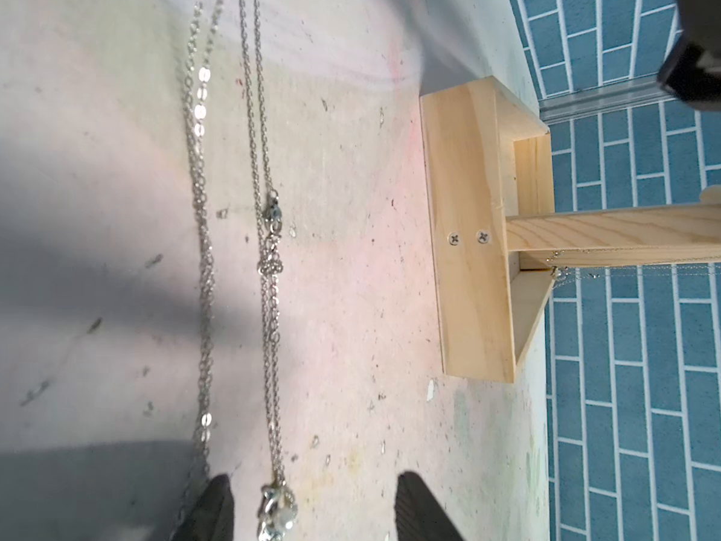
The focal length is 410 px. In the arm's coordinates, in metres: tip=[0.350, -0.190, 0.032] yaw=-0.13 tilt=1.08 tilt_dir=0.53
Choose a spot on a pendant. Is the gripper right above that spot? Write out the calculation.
Pendant: at (277, 508)
Spot straight below the gripper: (246, 458)
Gap right in the image: about 0.012 m
Gap up in the image: about -0.017 m
Image right, in the arm's axes = (cos(yaw), sin(yaw)) = (cos(-0.13), sin(-0.13)) = (0.992, -0.130)
Image up, in the arm's axes = (-sin(yaw), cos(yaw)) = (0.130, 0.992)
Move = gap right * image right + gap up * image up = 0.012 * (0.992, -0.130) + (-0.017) * (0.130, 0.992) = (0.010, -0.018) m
Goal = tip + move = (0.350, -0.190) + (0.010, -0.018) = (0.360, -0.208) m
Distance to move = sqrt(0.010^2 + (-0.018)^2) = 0.021 m
Lined up (within 0.02 m)? 0.021 >= 0.02, so no
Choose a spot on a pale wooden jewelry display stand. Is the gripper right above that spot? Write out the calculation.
Pale wooden jewelry display stand: at (503, 242)
Spot straight below the gripper: (246, 458)
Gap right in the image: about 0.146 m
Gap up in the image: about 0.064 m
Image right, in the arm's axes = (cos(yaw), sin(yaw)) = (cos(-0.13), sin(-0.13)) = (0.992, -0.130)
Image up, in the arm's axes = (-sin(yaw), cos(yaw)) = (0.130, 0.992)
Move = gap right * image right + gap up * image up = 0.146 * (0.992, -0.130) + 0.064 * (0.130, 0.992) = (0.153, 0.045) m
Goal = tip + move = (0.350, -0.190) + (0.153, 0.045) = (0.503, -0.145) m
Distance to move = sqrt(0.153^2 + 0.045^2) = 0.159 m
Lined up (within 0.02 m)? 0.159 >= 0.02, so no
